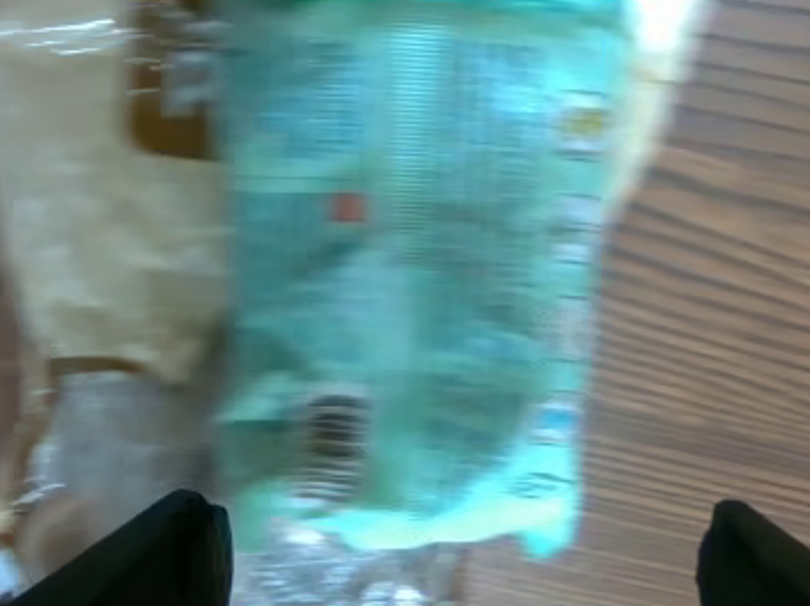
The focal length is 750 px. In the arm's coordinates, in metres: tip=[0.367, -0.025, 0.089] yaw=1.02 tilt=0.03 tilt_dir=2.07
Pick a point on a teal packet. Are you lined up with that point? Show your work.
Teal packet: at (416, 104)
Spot straight below the gripper: (449, 333)
Gap right in the picture ≈ -0.006 m
Gap up in the picture ≈ 0.042 m
Picture right, in the arm's axes = (cos(yaw), sin(yaw)) = (cos(1.02), sin(1.02)) = (0.523, 0.852)
Picture up, in the arm's axes = (-sin(yaw), cos(yaw)) = (-0.852, 0.523)
Move = gap right · picture right + gap up · picture up = -0.006 · (0.523, 0.852) + 0.042 · (-0.852, 0.523) = (-0.039, 0.017) m
Target = tip + move = (0.367, -0.025) + (-0.039, 0.017) = (0.328, -0.008) m
Distance to move = √((-0.039)² + 0.017²) = 0.043 m
Lined up (within 0.02 m)? 0.043 ≥ 0.02, so no
